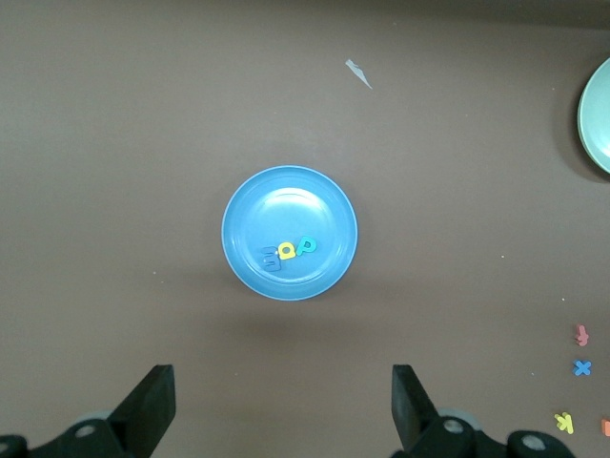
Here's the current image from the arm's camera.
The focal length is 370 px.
Is the camera more than 22 cm away from the point at 173,18? (Y/N)

Y

I need the actual distance from the point at 420,41 to the point at 31,312, not the on-screen one. Use centimeters. A rough figure will do. Number only.

72

In three-dimensional space, how far apart are the point at 536,274 and the point at 173,18 in centimeters? A rough figure will do. Number only.

67

What's the depth of the point at 96,287 in this frame in centimeters? A rough figure will do. Number only.

56

How far off is the point at 460,288 from whoever took this picture in centimeters? A rough figure will do. Number only.

57

Tell me the distance from the viewpoint to the point at 31,312. Use centimeters. A rough figure will do. Number only.

56

How far into the scene is the point at 342,315, counting from the camera in centimeters? A rough figure will do. Number only.

57

